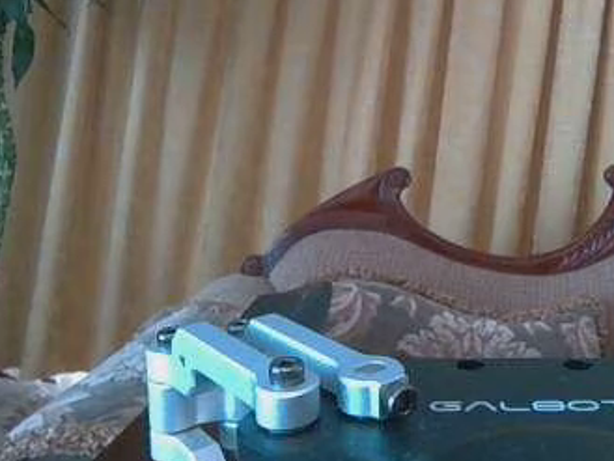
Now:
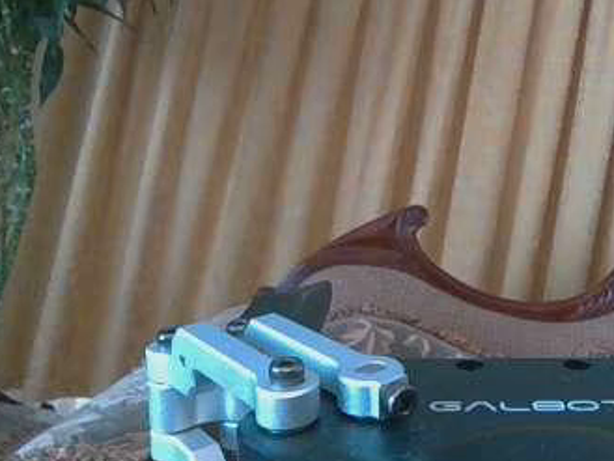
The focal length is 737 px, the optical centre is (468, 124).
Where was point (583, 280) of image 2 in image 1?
[568, 231]
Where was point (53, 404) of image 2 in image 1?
[55, 378]
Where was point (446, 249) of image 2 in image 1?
[433, 206]
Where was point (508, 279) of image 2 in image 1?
[495, 233]
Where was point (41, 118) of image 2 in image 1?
[17, 99]
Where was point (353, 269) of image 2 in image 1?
[339, 233]
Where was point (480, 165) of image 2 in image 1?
[463, 122]
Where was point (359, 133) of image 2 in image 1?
[340, 97]
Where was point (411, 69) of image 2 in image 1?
[389, 30]
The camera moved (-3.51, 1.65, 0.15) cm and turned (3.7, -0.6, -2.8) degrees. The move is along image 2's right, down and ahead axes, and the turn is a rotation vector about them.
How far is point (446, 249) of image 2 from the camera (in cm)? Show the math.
Match in image 1: (433, 206)
Lens distortion: small
With the camera's turn undone = (433, 206) rotated by (-3.7, 0.6, 2.8) degrees = (435, 253)
Shift in x = 435 − 446 = -11 px
Pixels from centre = 435 − 468 = -33 px
Depth = (focal length × move right − pixels from centre × move ahead) / shift = (737 × (-3.51) − (-33) × 0.15) / (-11) = (-2586.87 − (-4.95)) / (-11) = -2581.92 / (-11) = 234.7 cm
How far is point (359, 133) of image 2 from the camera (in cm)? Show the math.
Match in image 1: (340, 97)
Lens distortion: small
With the camera's turn undone = (340, 97) rotated by (-3.7, 0.6, 2.8) degrees = (348, 139)
Shift in x = 348 − 359 = -11 px
Pixels from centre = 348 − 468 = -120 px
Depth = (focal length × move right − pixels from centre × move ahead) / shift = (737 × (-3.51) − (-120) × 0.15) / (-11) = (-2586.87 − (-18)) / (-11) = -2568.87 / (-11) = 233.5 cm
